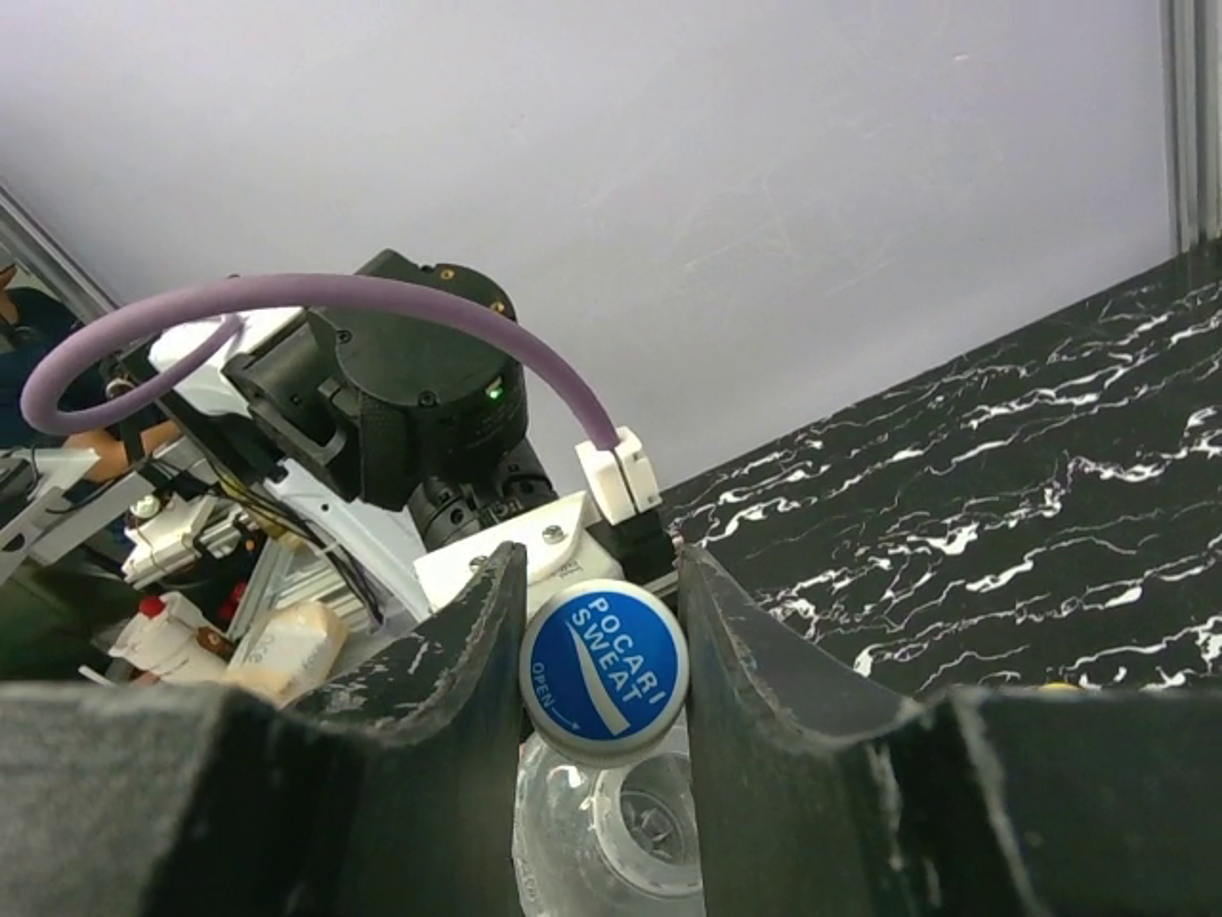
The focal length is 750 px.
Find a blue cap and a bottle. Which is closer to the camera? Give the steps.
Blue cap: at (604, 648), depth ≈ 12.6 cm
Bottle: at (575, 831), depth ≈ 15.8 cm
Compare the depths: 12.6 < 15.8
Closer to the camera: blue cap
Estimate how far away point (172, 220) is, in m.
0.706
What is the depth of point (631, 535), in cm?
19.2
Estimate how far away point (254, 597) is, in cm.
112.8
